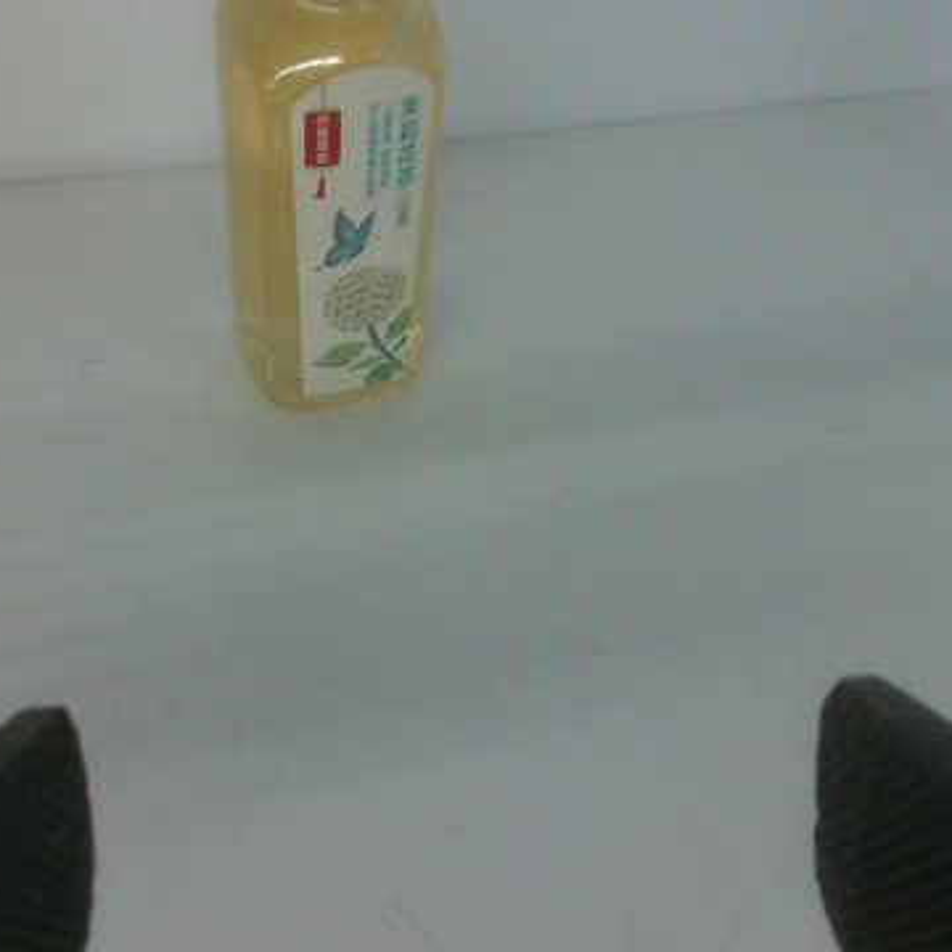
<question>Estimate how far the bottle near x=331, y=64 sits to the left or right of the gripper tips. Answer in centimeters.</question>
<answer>left 2.8 cm</answer>
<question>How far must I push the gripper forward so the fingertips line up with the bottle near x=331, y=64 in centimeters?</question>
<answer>23.7 cm</answer>
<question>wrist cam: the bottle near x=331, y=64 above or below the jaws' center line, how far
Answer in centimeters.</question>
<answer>up 5.4 cm</answer>
